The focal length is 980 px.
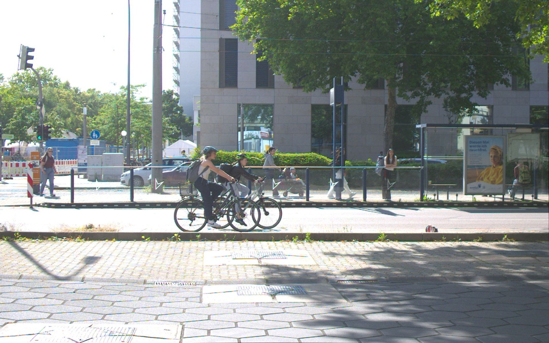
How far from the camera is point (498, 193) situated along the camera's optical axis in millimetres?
30673

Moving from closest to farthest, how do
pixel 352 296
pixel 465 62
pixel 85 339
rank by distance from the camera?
pixel 85 339 → pixel 352 296 → pixel 465 62

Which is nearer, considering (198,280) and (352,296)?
(352,296)

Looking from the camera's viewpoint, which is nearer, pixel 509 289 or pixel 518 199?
pixel 509 289

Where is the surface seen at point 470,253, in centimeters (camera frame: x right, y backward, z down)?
(299, -1483, 129)

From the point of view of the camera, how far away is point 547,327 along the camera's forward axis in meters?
8.91

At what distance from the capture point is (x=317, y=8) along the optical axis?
49.5 m

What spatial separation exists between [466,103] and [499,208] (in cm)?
2735

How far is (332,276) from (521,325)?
153 inches

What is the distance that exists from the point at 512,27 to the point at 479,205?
2445 cm

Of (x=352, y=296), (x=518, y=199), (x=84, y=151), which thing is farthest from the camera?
(x=84, y=151)

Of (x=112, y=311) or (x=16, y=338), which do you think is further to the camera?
(x=112, y=311)

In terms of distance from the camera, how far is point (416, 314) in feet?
31.7

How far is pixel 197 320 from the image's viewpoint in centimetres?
933

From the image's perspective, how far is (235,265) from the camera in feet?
44.4

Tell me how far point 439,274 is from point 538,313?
3.00 metres

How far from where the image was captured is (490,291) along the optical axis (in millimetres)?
11255

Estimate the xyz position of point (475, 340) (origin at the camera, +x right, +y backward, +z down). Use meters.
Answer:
(1.73, -8.35, 1.46)

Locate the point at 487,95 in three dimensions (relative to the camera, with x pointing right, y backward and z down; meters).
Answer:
(14.64, -66.87, -4.94)

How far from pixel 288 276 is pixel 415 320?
333 centimetres

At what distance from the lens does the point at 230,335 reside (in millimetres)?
8461

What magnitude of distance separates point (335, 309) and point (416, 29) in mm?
44204

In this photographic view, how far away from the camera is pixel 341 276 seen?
1253 cm
